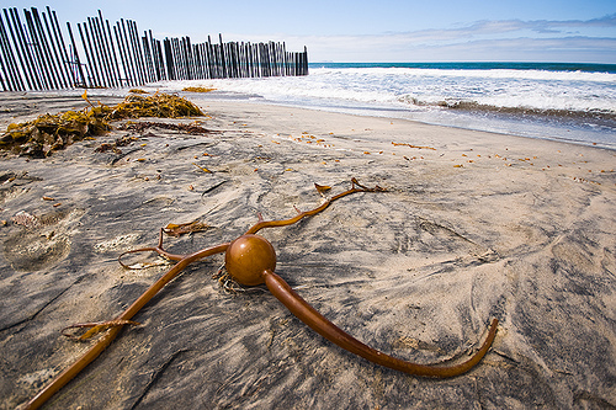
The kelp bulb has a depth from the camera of 84.9 centimetres.
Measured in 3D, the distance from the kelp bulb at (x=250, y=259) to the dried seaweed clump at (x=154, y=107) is 227.3 centimetres.
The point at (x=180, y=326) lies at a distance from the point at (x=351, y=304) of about 44.0 centimetres.
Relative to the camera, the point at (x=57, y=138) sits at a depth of 181.0 centimetres.
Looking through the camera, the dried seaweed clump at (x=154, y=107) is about 265.9 centimetres away.
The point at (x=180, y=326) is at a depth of 85.3 centimetres.
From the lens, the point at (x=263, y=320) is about 86.2 centimetres away.
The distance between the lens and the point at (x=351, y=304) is 91.4 centimetres.
